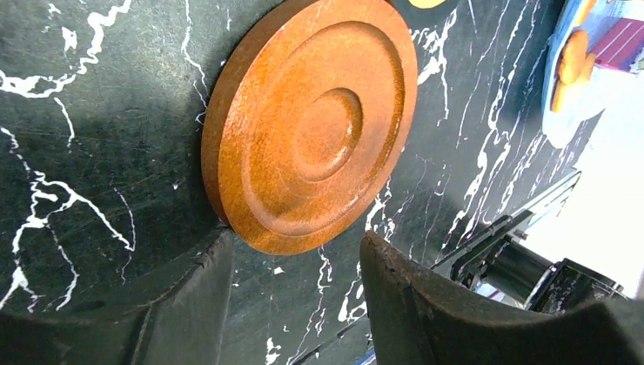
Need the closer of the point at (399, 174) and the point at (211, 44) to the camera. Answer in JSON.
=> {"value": "point at (211, 44)"}
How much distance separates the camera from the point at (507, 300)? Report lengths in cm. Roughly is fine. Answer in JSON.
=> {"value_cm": 49}
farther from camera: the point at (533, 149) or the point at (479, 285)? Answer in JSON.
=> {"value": "point at (479, 285)"}
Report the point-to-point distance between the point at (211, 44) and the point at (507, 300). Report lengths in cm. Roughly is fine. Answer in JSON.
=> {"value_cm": 50}
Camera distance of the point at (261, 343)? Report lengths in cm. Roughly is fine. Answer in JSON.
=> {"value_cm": 21}
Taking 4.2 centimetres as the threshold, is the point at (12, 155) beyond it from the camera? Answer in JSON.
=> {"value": true}
